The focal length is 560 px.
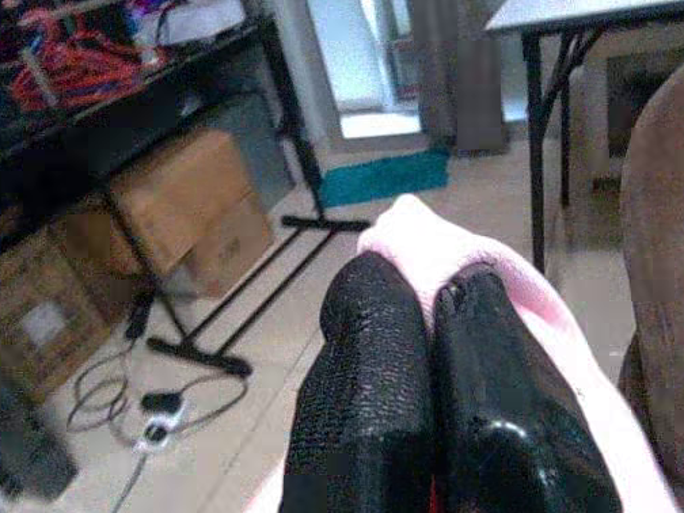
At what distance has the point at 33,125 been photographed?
1180 mm

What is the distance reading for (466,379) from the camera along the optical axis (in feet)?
0.20

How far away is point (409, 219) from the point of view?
86 mm

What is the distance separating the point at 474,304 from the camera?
0.07m

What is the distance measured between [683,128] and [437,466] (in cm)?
60.2

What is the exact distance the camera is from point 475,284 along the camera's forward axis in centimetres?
7.7

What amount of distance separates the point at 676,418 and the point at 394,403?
0.54 metres

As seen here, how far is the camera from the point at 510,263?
0.09 m

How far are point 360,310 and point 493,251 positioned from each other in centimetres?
2.7

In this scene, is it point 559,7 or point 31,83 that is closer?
point 559,7

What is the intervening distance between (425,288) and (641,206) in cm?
51.9

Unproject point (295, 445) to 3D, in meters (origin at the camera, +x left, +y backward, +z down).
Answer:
(0.005, -0.066, 0.022)

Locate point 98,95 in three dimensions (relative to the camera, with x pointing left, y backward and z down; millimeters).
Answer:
(510, -1172, -338)

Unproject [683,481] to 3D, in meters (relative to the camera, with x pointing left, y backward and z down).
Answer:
(-0.346, -0.546, 0.228)

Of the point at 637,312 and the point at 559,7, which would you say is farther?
the point at 559,7

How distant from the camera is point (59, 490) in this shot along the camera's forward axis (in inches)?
49.51

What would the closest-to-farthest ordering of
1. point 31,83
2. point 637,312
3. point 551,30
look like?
point 637,312 → point 551,30 → point 31,83

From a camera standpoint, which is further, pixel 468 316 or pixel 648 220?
pixel 648 220

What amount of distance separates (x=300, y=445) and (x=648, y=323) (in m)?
0.51

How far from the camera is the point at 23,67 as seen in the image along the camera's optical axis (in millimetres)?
1146

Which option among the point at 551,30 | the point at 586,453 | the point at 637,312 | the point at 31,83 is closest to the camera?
the point at 586,453

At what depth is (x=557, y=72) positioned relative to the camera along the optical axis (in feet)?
3.33
